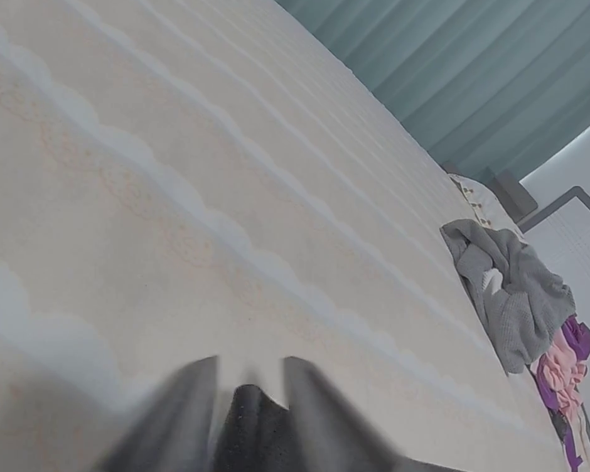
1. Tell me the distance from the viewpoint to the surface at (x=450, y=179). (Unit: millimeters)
Somewhere near 1293 mm.
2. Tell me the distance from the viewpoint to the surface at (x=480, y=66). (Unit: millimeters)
Somewhere near 1263 mm.
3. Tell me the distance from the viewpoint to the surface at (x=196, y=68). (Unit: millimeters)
Somewhere near 204 mm.
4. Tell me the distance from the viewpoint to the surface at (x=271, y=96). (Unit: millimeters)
Somewhere near 277 mm.
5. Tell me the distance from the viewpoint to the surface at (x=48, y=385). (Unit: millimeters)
Somewhere near 62 mm.
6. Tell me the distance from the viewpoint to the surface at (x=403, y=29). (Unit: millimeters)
Somewhere near 1202 mm.
